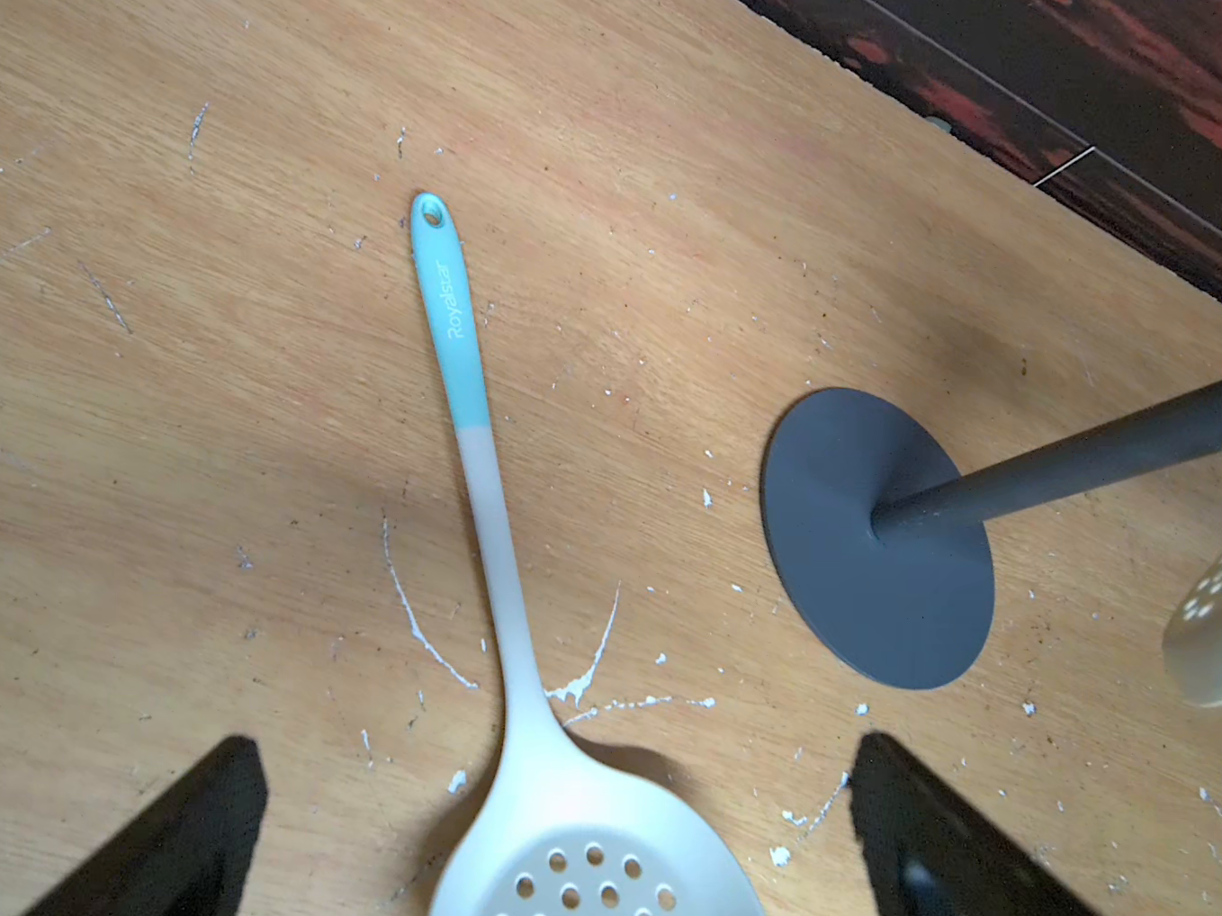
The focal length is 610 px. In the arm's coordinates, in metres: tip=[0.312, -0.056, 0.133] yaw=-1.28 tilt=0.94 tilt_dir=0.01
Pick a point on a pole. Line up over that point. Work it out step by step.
Pole: at (1173, 442)
Going straight down, the gripper lands at: (410, 736)
Offset right in the picture ≈ 0.212 m
Offset up in the picture ≈ 0.080 m
Picture right, in the arm's axes = (cos(yaw), sin(yaw)) = (cos(-1.28), sin(-1.28)) = (0.287, -0.958)
Picture up, in the arm's axes = (-sin(yaw), cos(yaw)) = (0.958, 0.287)
Move = offset right × picture right + offset up × picture up = 0.212 × (0.287, -0.958) + 0.080 × (0.958, 0.287) = (0.137, -0.180) m
Target = tip + move = (0.312, -0.056) + (0.137, -0.180) = (0.449, -0.236) m
Length of the move = √(0.137² + (-0.180)²) = 0.226 m
Lined up before moving (within 0.02 m)? 0.226 ≥ 0.02, so no
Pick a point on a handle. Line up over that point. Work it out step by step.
Handle: at (442, 273)
Going straight down, the gripper lands at: (410, 736)
Offset right in the picture ≈ -0.004 m
Offset up in the picture ≈ 0.166 m
Picture right, in the arm's axes = (cos(yaw), sin(yaw)) = (cos(-1.28), sin(-1.28)) = (0.287, -0.958)
Picture up, in the arm's axes = (-sin(yaw), cos(yaw)) = (0.958, 0.287)
Move = offset right × picture right + offset up × picture up = -0.004 × (0.287, -0.958) + 0.166 × (0.958, 0.287) = (0.158, 0.051) m
Target = tip + move = (0.312, -0.056) + (0.158, 0.051) = (0.470, -0.005) m
Length of the move = √(0.158² + 0.051²) = 0.166 m
Lined up before moving (within 0.02 m)? 0.166 ≥ 0.02, so no
